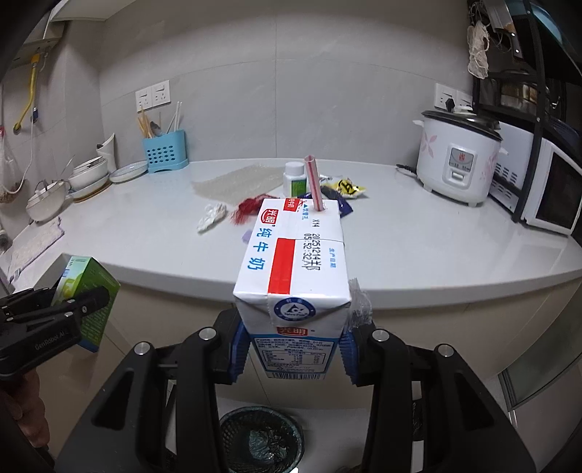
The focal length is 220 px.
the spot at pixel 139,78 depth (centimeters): 52.6
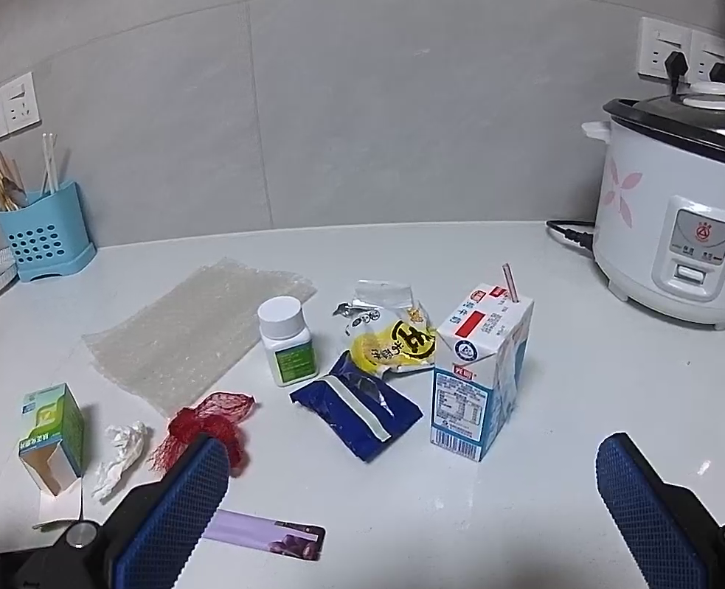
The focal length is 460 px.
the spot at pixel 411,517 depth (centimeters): 27.3
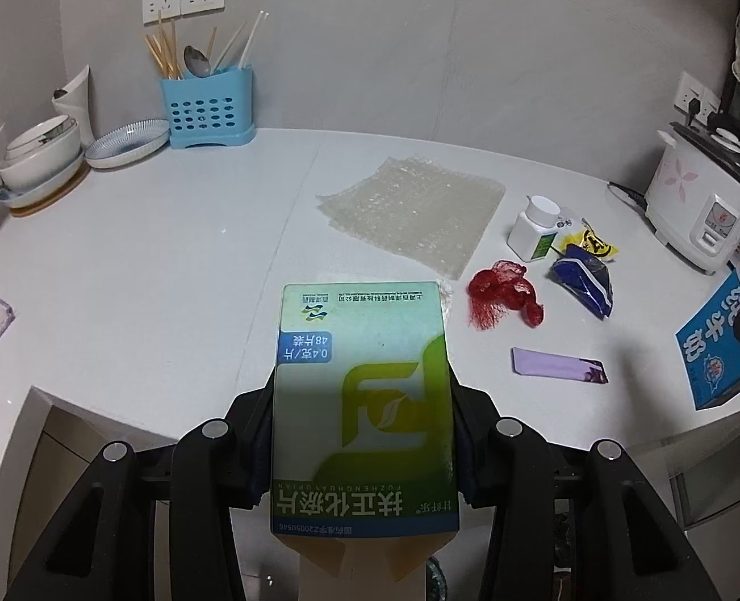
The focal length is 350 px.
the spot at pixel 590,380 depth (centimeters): 26.8
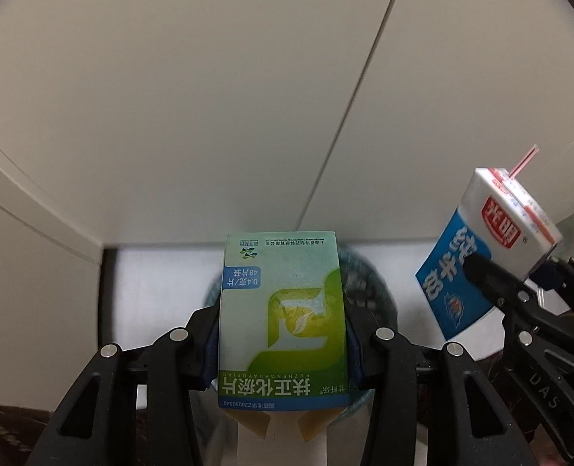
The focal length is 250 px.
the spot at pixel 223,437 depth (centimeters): 35.6
